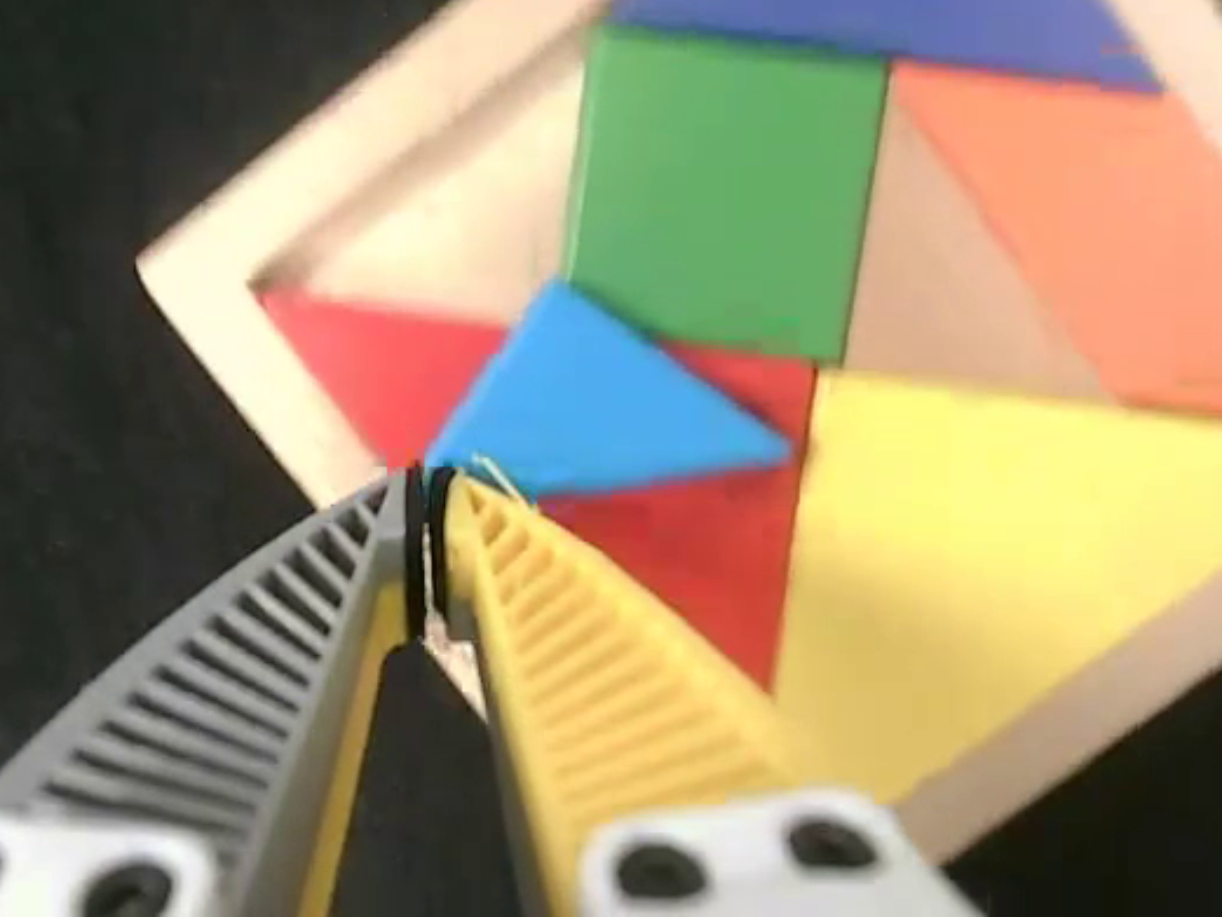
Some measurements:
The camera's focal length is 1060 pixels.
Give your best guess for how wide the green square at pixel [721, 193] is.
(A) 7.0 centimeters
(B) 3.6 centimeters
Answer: B
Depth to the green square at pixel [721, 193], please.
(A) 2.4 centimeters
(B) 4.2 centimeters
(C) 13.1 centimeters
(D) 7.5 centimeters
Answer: C
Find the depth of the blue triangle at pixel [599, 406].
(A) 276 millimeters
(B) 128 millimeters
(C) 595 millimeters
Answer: B
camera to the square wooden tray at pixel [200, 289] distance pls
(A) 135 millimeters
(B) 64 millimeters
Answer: A
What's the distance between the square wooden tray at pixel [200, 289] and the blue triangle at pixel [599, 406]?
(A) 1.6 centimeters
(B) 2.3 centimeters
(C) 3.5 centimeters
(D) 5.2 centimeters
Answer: D
